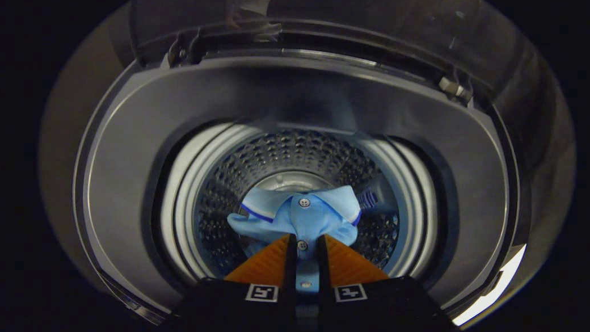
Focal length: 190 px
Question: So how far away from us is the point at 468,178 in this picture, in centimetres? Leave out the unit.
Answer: 12.9

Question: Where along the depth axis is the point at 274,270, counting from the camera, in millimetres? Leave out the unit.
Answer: 89

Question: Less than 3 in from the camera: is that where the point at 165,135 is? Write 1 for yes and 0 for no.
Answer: 0

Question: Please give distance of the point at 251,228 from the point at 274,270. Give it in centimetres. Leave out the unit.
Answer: 6.9

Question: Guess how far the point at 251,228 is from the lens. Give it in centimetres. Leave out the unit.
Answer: 15.3

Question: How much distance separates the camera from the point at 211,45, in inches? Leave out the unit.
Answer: 4.1

